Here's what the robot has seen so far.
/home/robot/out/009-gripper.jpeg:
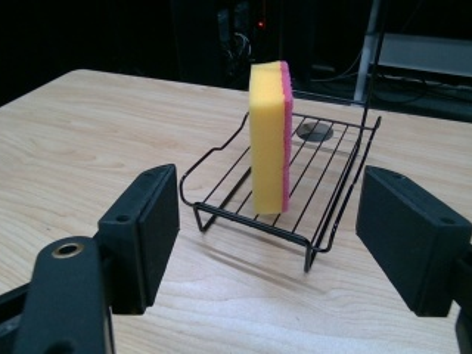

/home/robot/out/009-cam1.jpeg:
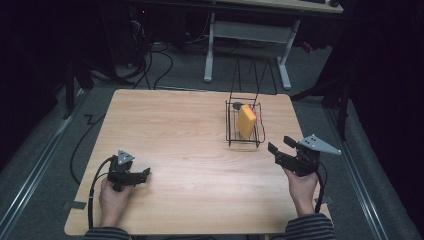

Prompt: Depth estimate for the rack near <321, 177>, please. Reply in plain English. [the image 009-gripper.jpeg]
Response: The z-distance from the camera to the rack near <321, 177> is 36.6 cm.

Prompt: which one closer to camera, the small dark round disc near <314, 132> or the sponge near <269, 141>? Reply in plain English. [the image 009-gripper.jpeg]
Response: When the small dark round disc near <314, 132> and the sponge near <269, 141> are compared by distance to the camera, the closer is the sponge.

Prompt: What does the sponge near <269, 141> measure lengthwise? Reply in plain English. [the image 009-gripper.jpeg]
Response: The length of the sponge near <269, 141> is about 12.6 cm.

